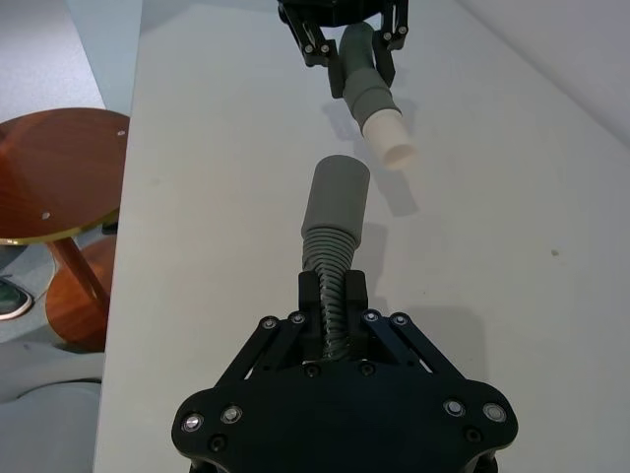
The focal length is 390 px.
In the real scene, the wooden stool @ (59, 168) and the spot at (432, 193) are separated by 79 cm, point to point.
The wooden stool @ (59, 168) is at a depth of 80 cm.
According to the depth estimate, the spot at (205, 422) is 10 cm from the camera.
